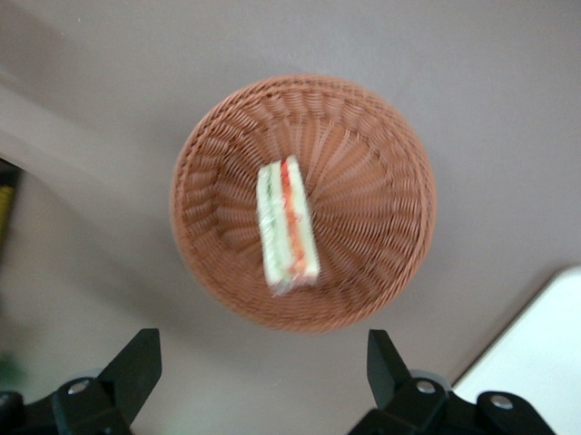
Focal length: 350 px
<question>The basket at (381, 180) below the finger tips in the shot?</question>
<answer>No</answer>
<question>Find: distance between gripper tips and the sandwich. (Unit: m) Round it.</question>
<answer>About 0.19m</answer>
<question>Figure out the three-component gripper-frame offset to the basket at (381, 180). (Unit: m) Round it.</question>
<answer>Right: 0.12m, then up: 0.06m, then forward: 0.26m</answer>
